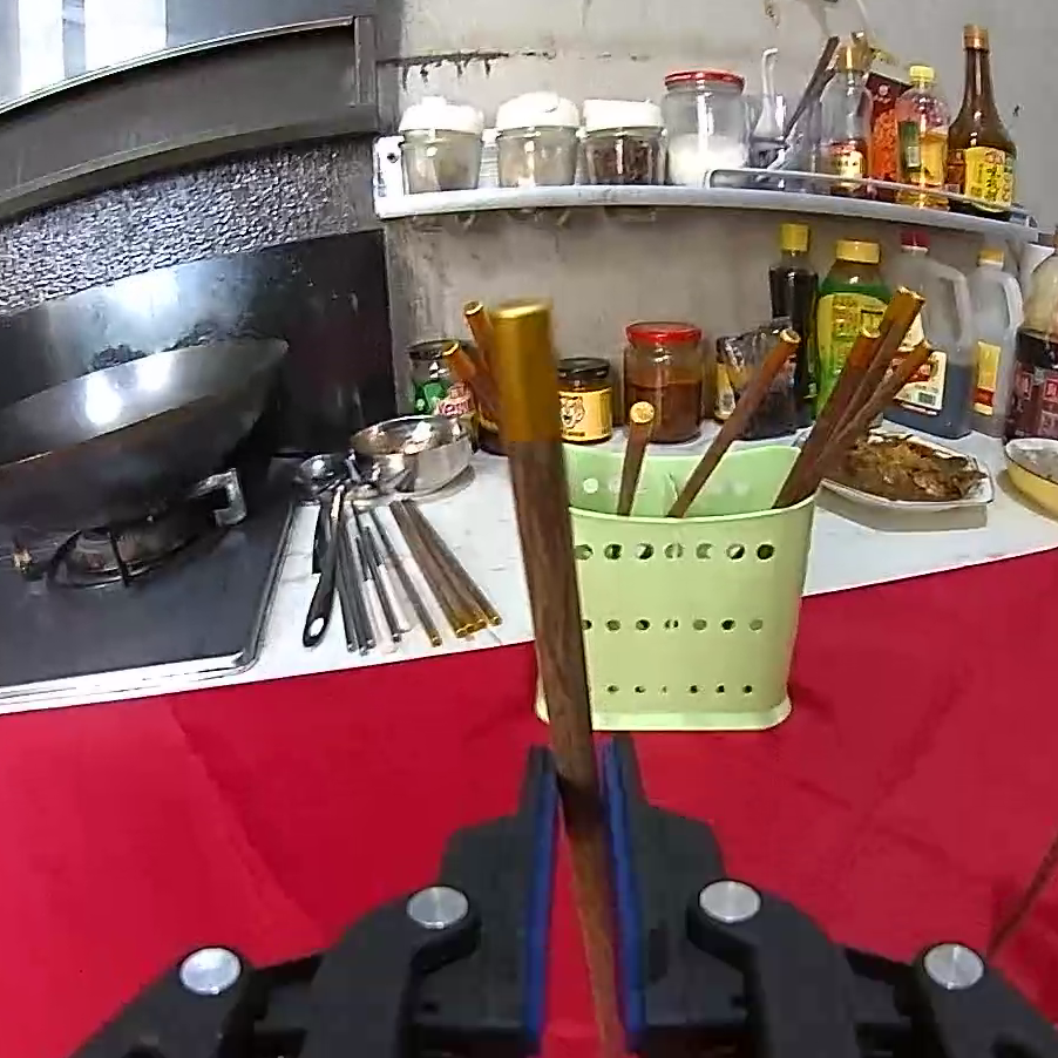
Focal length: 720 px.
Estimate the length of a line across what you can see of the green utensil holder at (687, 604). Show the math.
Real size ≈ 15.1 cm
Opposite edges: (689, 455), (694, 730)
Size in the image = √((694 − 689)² + (730 − 455)²) = 275 px
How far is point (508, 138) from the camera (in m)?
0.60
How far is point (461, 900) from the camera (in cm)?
7.8
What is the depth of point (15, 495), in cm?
40.7
